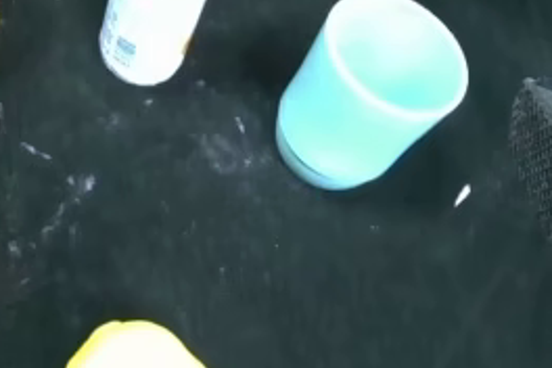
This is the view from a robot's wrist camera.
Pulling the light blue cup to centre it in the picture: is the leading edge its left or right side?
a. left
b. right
a
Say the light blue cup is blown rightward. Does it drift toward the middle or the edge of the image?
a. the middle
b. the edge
b
